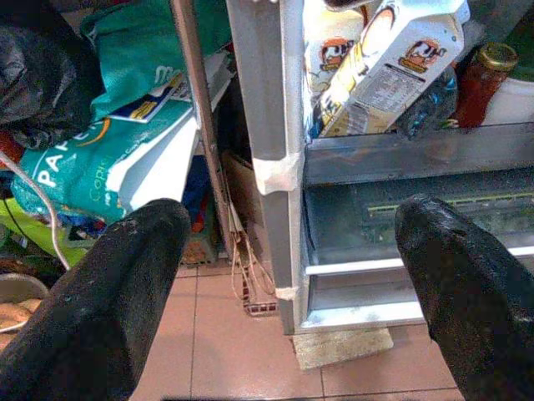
Q: From this photo, how wide is the red-filled jar @ x=490, y=67?
A) 1.6 in B) 0.7 in C) 0.4 in
A: A) 1.6 in
Q: how far away is the milk carton @ x=412, y=38 from the camera in this shot
A) 3.0 in B) 7.7 in C) 4.8 in D) 12.2 in
A: D) 12.2 in
Q: Estimate the distance from the camera to the red-filled jar @ x=490, y=67.
A) 13.8 in B) 8.2 in
A: A) 13.8 in
